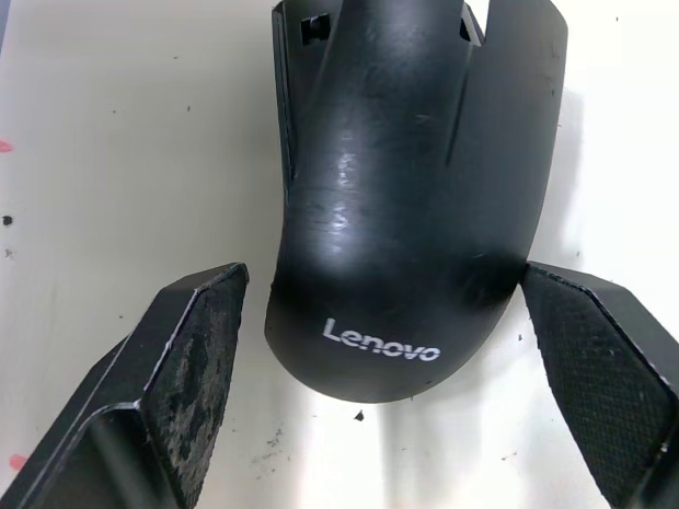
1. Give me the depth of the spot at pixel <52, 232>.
roughly 123 mm
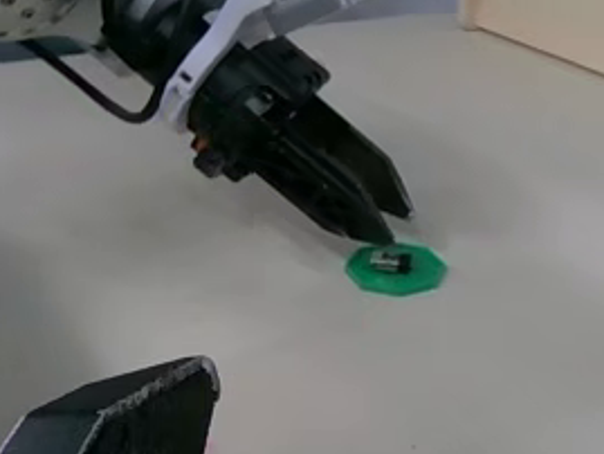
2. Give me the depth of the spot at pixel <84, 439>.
roughly 70 mm
